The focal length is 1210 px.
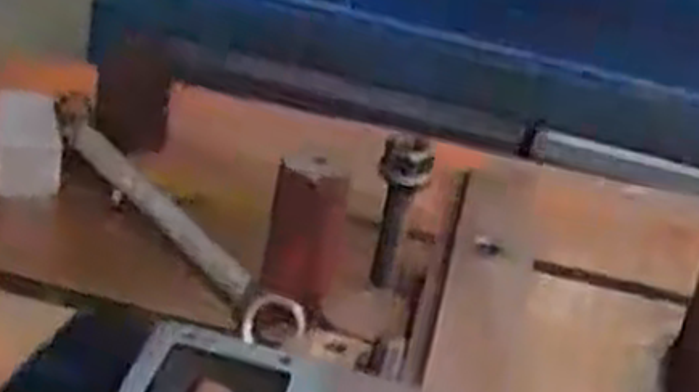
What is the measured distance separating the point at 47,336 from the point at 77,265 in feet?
0.374

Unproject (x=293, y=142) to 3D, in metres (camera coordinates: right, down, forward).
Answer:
(-0.039, -0.037, 0.833)

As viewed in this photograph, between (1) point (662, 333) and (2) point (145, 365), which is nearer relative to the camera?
(2) point (145, 365)

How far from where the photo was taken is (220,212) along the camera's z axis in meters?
0.824

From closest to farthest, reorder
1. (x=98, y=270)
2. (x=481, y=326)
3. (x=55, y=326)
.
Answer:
(x=481, y=326)
(x=55, y=326)
(x=98, y=270)

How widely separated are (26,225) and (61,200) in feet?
0.098

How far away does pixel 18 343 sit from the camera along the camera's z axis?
0.594 meters

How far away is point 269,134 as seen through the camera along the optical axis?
83.0cm

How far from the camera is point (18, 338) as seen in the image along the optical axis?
59.8cm

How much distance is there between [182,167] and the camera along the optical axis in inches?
32.12

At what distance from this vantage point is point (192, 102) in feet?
2.678

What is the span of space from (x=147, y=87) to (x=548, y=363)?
318 millimetres

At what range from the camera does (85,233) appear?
0.731 metres

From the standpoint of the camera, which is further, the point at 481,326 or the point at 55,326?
the point at 55,326

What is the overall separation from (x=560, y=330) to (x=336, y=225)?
0.152 meters

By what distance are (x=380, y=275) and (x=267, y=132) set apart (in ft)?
0.789

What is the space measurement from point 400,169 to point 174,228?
207mm

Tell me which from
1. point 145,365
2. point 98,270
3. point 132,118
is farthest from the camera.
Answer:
point 132,118

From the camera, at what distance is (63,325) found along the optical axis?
0.609 meters

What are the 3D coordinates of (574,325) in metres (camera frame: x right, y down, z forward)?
(0.130, 0.075, 0.720)

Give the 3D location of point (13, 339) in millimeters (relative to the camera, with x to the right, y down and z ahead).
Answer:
(-168, 72, 596)

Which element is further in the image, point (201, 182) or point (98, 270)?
point (201, 182)

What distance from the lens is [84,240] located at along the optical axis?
0.727 meters
